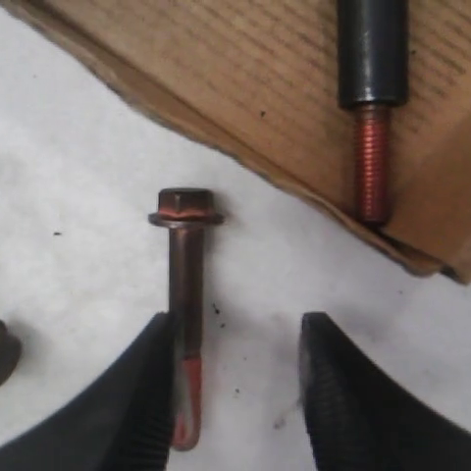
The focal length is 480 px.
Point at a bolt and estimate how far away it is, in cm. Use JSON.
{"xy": [183, 294], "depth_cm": 13.1}
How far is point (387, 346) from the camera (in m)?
0.142
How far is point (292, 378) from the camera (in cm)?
14.2
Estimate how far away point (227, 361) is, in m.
0.142
